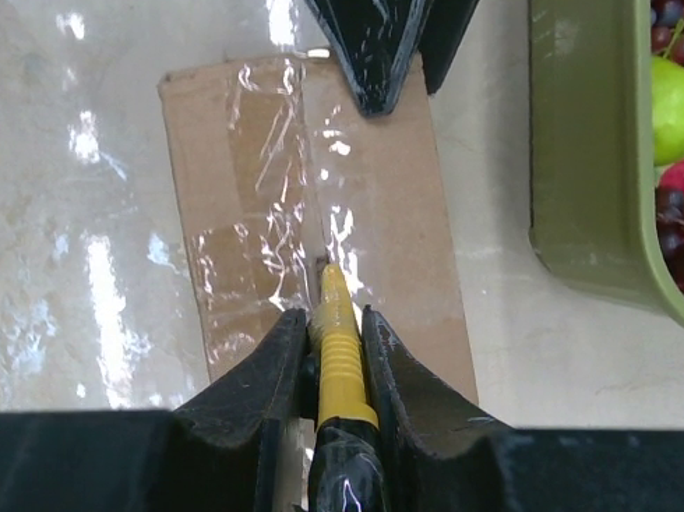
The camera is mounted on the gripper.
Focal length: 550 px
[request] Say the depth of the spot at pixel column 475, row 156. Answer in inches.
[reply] 17.8 inches
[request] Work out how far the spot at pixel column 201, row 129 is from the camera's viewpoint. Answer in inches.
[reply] 7.9 inches
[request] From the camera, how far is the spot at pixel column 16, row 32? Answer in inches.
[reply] 15.5 inches
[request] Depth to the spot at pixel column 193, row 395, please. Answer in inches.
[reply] 16.4 inches
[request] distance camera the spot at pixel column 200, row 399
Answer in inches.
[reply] 3.5 inches
